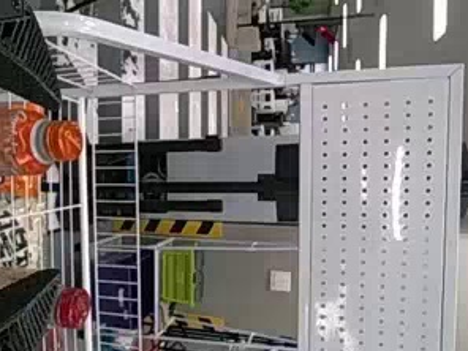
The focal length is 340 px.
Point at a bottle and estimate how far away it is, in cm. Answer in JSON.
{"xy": [0, 143], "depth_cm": 29.7}
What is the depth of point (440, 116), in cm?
41.7
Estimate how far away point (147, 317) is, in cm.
211.2
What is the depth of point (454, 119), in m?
0.415
